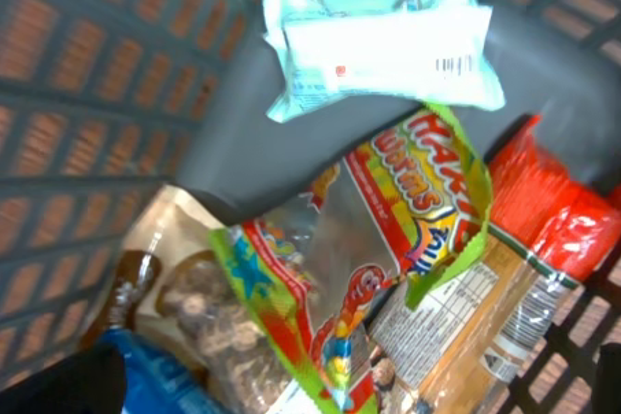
### Sliding the barcode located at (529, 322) toward the crinkled packet located at (380, 229)? Push it right or left, as the camera sees it? Return JSON.
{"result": "left"}

### Suppose the gripper picks items starting from the bottom of the frame and working up. Which of the barcode or the snack packet located at (300, 0) does it pick second? Return JSON.
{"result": "the snack packet"}

### Is more or less of the barcode found on the photo's right half than on its left half? Return JSON.
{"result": "more"}

